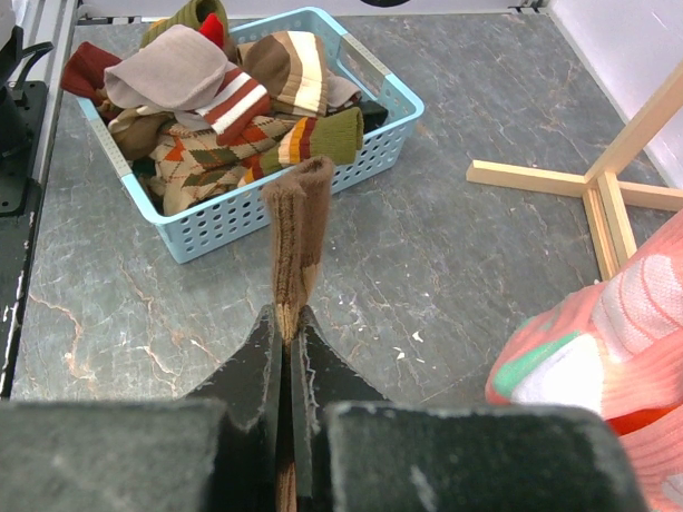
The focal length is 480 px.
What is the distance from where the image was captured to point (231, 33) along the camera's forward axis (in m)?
0.52

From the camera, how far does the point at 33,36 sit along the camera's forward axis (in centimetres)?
59.7

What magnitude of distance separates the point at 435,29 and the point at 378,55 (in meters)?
0.11

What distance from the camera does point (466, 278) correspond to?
489 millimetres

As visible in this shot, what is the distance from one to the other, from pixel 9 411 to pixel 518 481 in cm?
3.5

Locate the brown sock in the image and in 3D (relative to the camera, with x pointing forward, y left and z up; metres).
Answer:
(298, 230), at (0.111, 0.010, 0.006)

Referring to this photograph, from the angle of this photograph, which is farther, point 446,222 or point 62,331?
point 446,222

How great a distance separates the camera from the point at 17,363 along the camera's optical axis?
14.88 inches

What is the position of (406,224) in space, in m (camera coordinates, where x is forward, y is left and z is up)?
(0.515, -0.066, 0.033)

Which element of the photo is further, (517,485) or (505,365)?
(505,365)

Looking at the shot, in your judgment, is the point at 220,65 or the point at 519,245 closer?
the point at 220,65

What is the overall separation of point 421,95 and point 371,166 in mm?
172

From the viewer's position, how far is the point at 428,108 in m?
0.62

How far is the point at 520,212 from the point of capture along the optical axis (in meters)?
0.55

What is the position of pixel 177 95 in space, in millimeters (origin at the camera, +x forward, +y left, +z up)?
(379, 133, 130)

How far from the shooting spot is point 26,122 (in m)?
0.49

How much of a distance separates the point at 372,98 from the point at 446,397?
32.2 centimetres

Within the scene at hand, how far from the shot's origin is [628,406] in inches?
8.73
